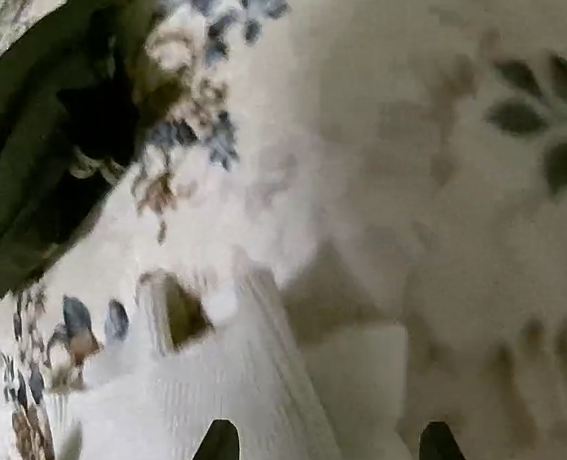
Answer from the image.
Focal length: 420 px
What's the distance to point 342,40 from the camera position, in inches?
Close to 9.4 inches.
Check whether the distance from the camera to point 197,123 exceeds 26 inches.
nope
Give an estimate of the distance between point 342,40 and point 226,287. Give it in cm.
It's about 16.9 centimetres.
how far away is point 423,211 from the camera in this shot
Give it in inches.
Around 7.3 inches.
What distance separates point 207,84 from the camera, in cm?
About 29.2 centimetres from the camera.
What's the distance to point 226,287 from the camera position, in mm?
I'd estimate 246 millimetres.
